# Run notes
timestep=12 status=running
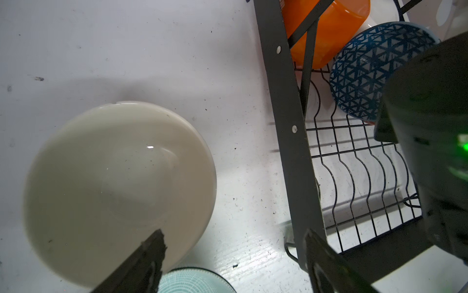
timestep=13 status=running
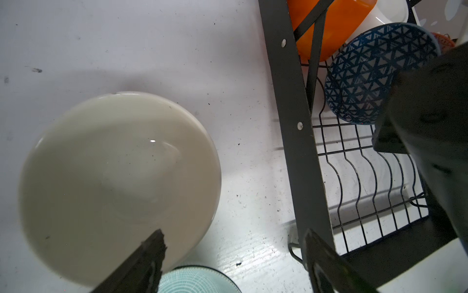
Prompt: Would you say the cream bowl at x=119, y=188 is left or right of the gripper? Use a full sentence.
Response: From the hand's current position, the cream bowl at x=119, y=188 is to the left.

